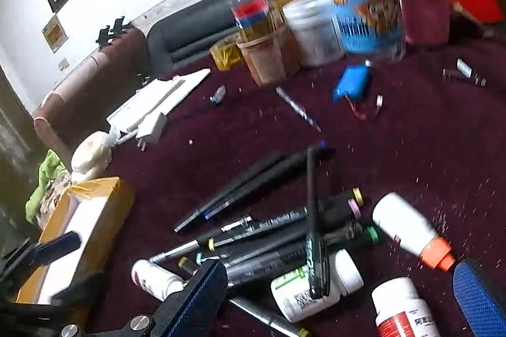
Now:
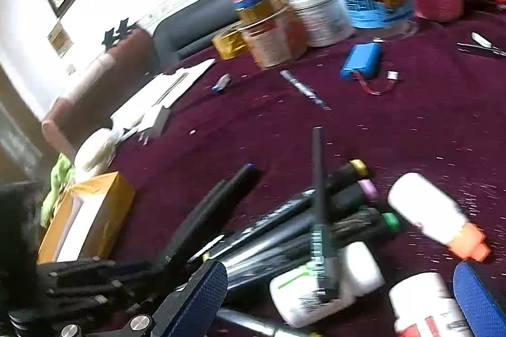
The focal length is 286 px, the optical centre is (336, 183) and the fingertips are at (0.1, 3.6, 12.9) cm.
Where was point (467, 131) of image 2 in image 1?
[443, 156]
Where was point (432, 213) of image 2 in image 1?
[408, 229]
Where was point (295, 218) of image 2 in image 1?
[291, 227]
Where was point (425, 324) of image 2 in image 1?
[399, 318]
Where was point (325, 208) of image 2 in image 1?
[317, 220]
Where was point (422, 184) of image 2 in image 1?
[400, 204]
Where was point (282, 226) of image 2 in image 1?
[279, 234]
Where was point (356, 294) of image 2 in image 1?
[342, 293]
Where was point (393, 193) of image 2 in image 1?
[376, 211]
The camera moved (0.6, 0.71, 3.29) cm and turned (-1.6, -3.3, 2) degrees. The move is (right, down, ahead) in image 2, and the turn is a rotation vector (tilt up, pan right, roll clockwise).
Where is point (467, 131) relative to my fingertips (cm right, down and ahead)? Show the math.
In image 1: (443, 156)
Lens distortion: too large to triangulate
Estimated depth ≈ 22.7 cm
Right of the camera ≈ 11.3 cm
Down from the camera ≈ -4.5 cm
From the fingertips = (right, down, depth) − fingertips = (11.3, -4.5, 22.7) − (0.1, 3.6, 12.9) = (11.2, -8.1, 9.8) cm
Would closing now pinch that exact spot? no
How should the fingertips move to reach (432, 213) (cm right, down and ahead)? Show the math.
In image 1: (408, 229)
Lens distortion: small
Without the rotation = (408, 229) rotated by (1.6, 3.3, -2) degrees = (427, 219)
Disparity in y = 219 − 213 = 6 px, too small to triangulate
Estimated depth ≈ 16.7 cm
Right of the camera ≈ 5.9 cm
Down from the camera ≈ 1.8 cm
From the fingertips = (right, down, depth) − fingertips = (5.9, 1.8, 16.7) − (0.1, 3.6, 12.9) = (5.8, -1.8, 3.8) cm
Would closing now pinch that exact spot? no
